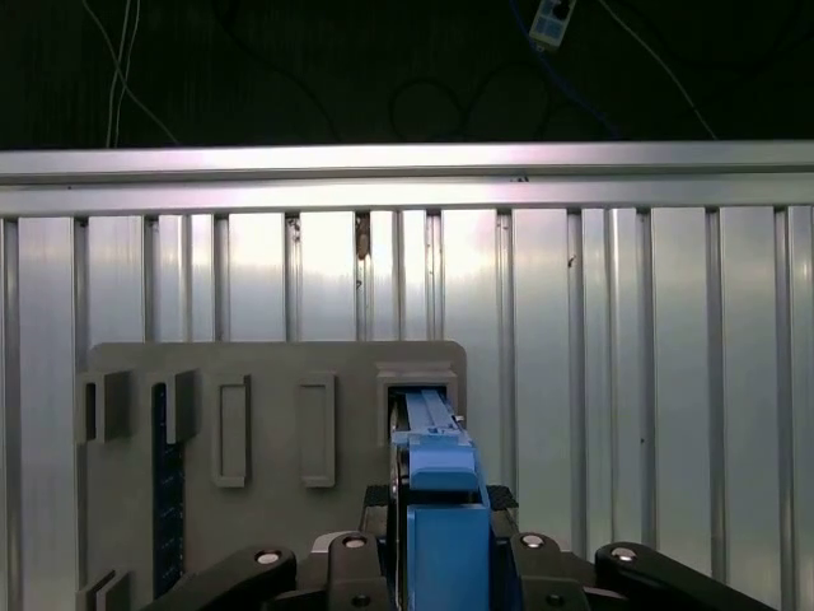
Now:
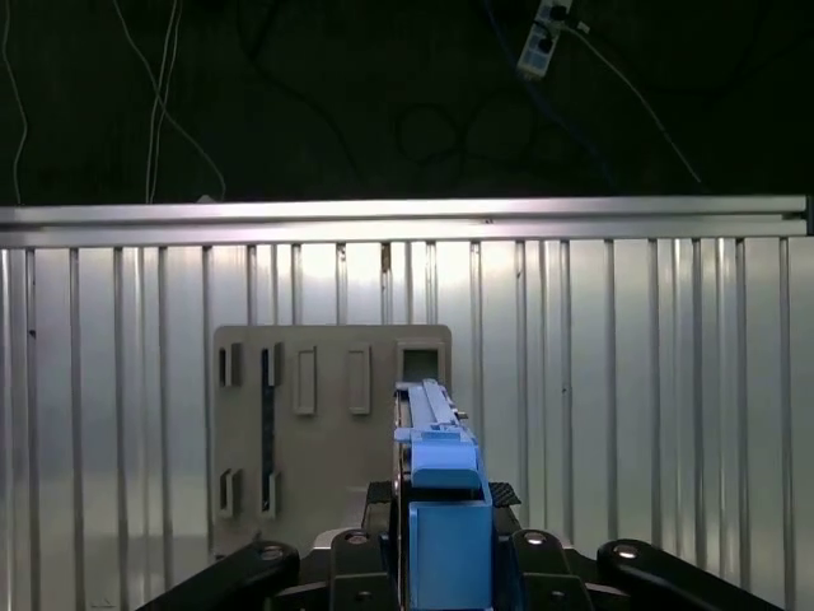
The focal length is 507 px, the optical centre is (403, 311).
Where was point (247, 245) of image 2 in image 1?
[144, 215]
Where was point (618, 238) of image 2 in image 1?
[727, 206]
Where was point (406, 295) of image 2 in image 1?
[395, 296]
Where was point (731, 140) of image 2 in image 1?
[773, 121]
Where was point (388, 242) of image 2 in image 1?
[366, 211]
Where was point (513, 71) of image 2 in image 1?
[524, 41]
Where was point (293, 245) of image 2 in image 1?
[216, 215]
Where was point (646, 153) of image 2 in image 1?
[676, 136]
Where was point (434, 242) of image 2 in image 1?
[438, 211]
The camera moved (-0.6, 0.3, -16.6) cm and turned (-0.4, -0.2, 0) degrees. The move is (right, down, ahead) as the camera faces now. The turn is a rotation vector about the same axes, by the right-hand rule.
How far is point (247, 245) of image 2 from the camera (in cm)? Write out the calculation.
In image 1: (144, 215)
Lens distortion: small
With the camera's turn undone = (144, 215) rotated by (0.4, 0.2, 0) degrees = (146, 212)
Parallax in x = 146 - 247 = -101 px
Pixels from centre = 146 - 403 = -257 px
Depth = (focal length * move right - pixels from centre * move ahead) / parallax = (507 * (-0.6) - (-257) * (-16.6)) / (-101) = (-304.2 - 4266.2) / (-101) = -4570.4 / (-101) = 45.3 cm
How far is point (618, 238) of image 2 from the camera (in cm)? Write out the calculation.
In image 1: (727, 206)
Lens distortion: small
With the camera's turn undone = (727, 206) rotated by (0.4, 0.2, 0) degrees = (730, 202)
Parallax in x = 730 - 618 = 112 px
Pixels from centre = 730 - 403 = 327 px
Depth = (focal length * move right - pixels from centre * move ahead) / parallax = (507 * (-0.6) - 327 * (-16.6)) / 112 = (-304.2 - (-5428.2)) / 112 = 5124 / 112 = 45.8 cm
